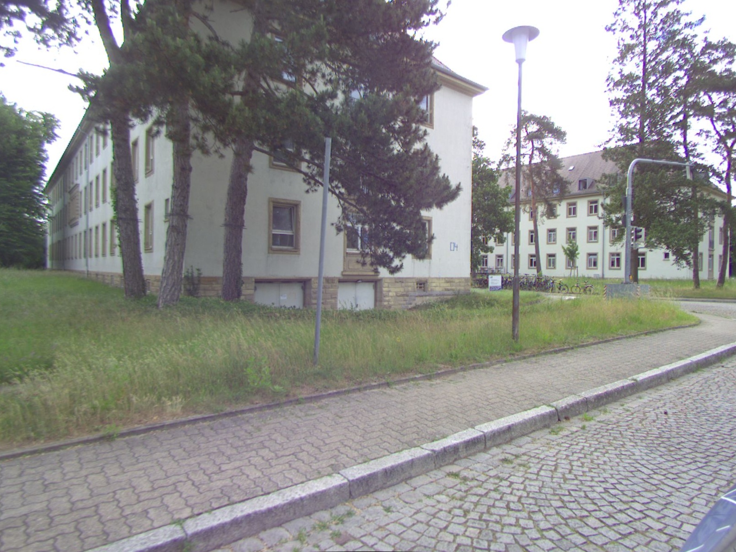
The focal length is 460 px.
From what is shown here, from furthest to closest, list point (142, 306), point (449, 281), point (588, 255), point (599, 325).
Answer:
1. point (588, 255)
2. point (449, 281)
3. point (142, 306)
4. point (599, 325)

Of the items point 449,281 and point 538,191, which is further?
point 538,191

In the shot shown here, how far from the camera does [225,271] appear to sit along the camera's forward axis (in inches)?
558

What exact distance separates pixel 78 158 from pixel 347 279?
1244 inches

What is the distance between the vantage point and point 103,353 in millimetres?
5666

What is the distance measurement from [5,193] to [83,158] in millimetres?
7666

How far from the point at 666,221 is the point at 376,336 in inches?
1211

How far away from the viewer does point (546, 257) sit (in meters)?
66.5

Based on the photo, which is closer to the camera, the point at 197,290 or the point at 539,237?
the point at 197,290

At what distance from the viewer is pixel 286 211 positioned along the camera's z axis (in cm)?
2196

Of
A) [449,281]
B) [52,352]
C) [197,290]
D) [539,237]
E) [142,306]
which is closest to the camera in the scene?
[52,352]

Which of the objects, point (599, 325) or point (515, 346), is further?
point (599, 325)

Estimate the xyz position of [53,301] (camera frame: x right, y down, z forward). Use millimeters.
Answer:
(-9448, 724, 13727)

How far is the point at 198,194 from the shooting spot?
677 inches

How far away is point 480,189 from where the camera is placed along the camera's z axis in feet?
126

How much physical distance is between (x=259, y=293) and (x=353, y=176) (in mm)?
7797

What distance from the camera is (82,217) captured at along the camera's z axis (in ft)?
123

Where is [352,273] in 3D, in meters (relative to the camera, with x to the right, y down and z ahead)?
(-0.73, -0.14, 21.82)

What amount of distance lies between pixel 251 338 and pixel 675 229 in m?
31.9

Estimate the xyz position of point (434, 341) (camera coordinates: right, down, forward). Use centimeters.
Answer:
(107, 100, 725)

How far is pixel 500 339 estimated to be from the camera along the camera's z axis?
780 centimetres

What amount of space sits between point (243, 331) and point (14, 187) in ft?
146

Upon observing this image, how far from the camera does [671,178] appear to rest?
1201 inches
